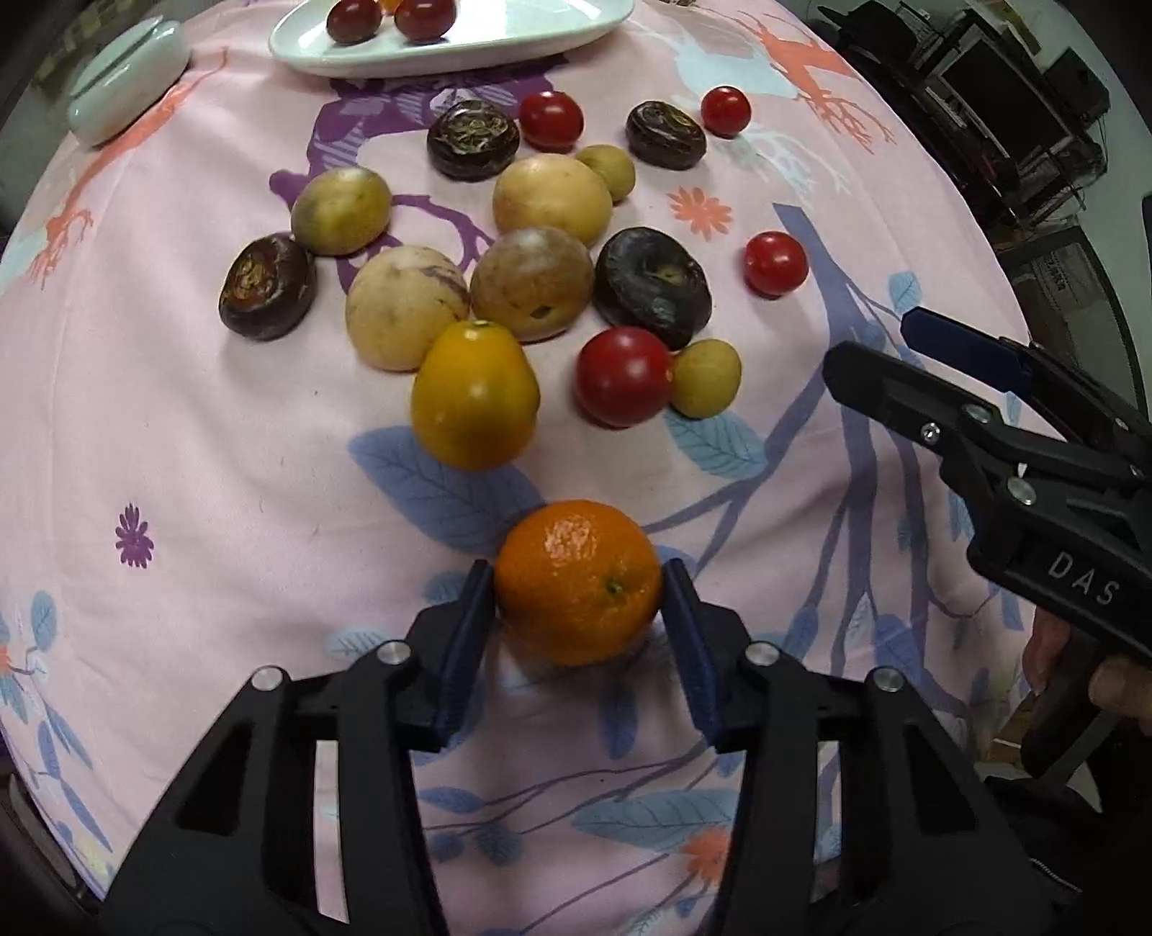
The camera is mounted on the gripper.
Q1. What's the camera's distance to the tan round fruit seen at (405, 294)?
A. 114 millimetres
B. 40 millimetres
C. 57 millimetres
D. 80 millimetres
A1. A

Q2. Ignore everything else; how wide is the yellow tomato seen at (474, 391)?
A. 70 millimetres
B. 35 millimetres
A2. B

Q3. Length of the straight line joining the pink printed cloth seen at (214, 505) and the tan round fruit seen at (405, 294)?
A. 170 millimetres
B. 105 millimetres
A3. B

